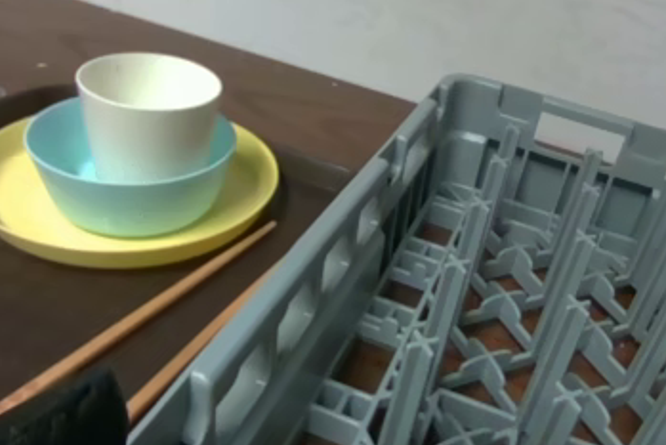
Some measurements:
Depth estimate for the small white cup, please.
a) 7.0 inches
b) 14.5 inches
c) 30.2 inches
b
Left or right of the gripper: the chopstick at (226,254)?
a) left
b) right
a
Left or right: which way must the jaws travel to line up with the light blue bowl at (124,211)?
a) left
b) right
a
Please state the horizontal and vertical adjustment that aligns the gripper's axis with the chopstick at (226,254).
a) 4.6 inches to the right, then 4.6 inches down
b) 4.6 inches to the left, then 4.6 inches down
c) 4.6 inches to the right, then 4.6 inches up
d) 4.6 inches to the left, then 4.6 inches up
b
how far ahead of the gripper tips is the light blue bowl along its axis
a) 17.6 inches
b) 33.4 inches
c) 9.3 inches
c
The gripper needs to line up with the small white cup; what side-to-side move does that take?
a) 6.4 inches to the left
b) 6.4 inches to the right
a
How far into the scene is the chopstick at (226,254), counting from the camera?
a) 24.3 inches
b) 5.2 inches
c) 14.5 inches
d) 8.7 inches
c
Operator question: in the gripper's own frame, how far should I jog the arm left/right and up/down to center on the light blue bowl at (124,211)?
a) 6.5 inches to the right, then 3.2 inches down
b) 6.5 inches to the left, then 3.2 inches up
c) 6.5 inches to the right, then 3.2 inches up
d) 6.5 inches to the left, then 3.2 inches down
d
